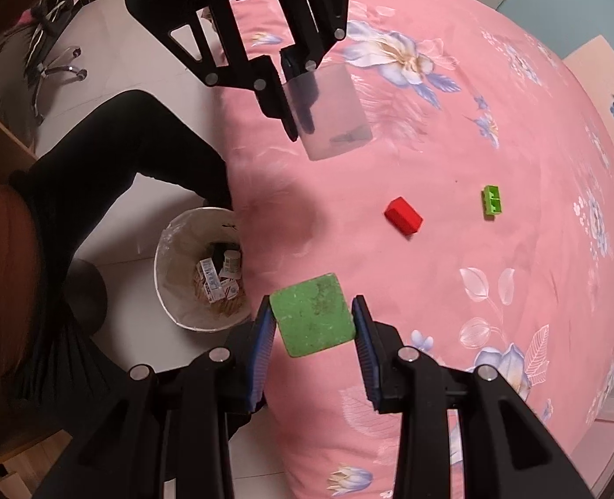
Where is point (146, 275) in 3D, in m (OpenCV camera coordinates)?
(-0.499, 0.086, 0.730)

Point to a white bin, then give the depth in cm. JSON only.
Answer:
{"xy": [163, 259], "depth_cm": 49.2}

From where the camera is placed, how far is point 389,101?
1.071 feet

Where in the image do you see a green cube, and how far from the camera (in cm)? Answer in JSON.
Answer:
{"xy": [312, 315], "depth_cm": 10.6}

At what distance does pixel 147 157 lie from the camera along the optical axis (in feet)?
1.400

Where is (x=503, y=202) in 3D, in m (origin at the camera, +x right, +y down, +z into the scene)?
(0.314, -0.073, 0.341)

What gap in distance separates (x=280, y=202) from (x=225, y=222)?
346mm

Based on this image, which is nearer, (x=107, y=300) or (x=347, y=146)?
(x=347, y=146)

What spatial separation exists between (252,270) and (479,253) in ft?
0.969

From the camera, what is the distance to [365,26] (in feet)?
1.235

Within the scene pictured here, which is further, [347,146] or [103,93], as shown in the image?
[103,93]

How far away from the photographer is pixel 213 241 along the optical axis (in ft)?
2.298

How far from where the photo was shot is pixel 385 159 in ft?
0.997

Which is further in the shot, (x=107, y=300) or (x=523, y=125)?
(x=107, y=300)

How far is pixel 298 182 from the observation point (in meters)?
0.262

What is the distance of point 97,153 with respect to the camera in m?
0.320

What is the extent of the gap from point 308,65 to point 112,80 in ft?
4.355

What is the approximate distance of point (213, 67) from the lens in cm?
11.1

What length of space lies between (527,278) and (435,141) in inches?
10.46
